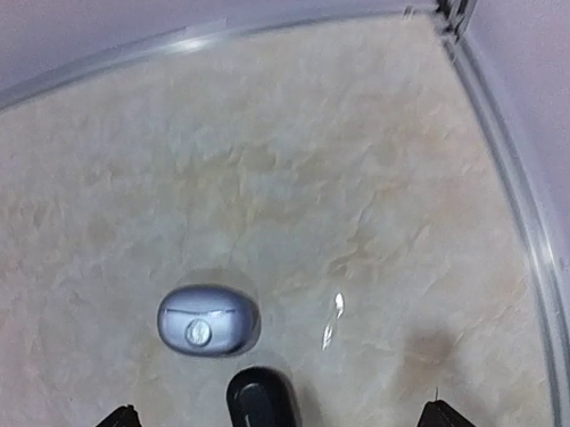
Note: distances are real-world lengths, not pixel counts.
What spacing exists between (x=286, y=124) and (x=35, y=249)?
23.8cm

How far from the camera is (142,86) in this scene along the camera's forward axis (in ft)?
1.082

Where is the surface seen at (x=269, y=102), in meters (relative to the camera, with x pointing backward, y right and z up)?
(-0.311, -0.013, 0.091)

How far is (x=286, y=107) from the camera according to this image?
30.8 cm

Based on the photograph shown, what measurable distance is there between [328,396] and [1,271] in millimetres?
296

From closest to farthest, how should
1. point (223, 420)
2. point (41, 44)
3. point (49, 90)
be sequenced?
point (223, 420)
point (41, 44)
point (49, 90)

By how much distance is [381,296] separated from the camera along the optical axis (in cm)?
25.4

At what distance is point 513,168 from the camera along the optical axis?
0.284 meters

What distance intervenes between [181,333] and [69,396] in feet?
0.397

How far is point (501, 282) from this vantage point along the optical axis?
24.9 cm

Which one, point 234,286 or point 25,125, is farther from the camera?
point 25,125

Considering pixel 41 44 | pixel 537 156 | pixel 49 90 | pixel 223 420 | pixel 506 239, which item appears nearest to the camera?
pixel 223 420

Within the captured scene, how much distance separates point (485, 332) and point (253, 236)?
180 millimetres

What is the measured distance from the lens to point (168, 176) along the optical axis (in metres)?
0.296

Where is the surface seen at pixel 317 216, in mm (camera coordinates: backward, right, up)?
(-276, 23, -2)

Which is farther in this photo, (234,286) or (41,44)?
(41,44)

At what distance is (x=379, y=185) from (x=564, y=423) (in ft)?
0.777

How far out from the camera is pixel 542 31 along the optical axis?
0.249 metres

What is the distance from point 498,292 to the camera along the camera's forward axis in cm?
24.7

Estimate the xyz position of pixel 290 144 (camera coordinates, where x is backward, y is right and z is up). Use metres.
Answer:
(-0.296, 0.004, 0.053)

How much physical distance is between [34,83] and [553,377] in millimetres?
562

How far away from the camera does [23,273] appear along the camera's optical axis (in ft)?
0.916

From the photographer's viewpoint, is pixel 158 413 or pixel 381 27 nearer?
pixel 158 413
